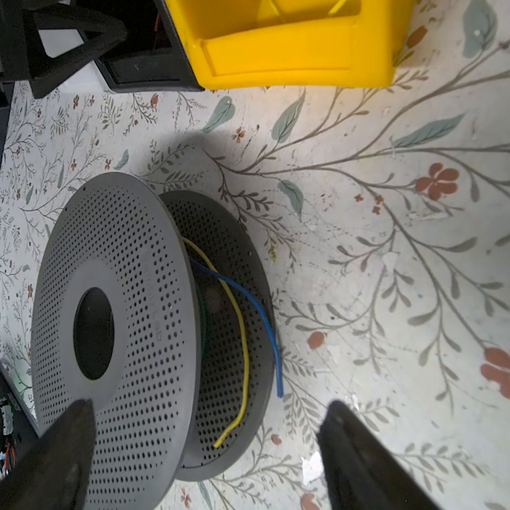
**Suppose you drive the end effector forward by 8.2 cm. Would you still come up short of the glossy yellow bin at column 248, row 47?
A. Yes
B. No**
A. Yes

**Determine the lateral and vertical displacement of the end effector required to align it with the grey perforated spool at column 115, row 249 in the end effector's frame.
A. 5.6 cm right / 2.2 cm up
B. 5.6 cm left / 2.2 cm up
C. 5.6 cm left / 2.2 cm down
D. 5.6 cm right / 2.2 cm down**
C. 5.6 cm left / 2.2 cm down

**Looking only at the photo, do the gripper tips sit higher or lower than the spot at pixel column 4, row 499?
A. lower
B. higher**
B. higher

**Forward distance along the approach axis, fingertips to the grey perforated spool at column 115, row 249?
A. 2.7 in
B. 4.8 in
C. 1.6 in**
B. 4.8 in

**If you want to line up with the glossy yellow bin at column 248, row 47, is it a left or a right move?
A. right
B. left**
A. right

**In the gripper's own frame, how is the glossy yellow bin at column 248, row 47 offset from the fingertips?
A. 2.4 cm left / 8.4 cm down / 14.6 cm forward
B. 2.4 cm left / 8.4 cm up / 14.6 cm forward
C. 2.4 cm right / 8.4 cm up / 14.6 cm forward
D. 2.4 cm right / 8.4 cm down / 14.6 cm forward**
C. 2.4 cm right / 8.4 cm up / 14.6 cm forward

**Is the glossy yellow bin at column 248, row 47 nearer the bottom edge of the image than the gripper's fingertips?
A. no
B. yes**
A. no

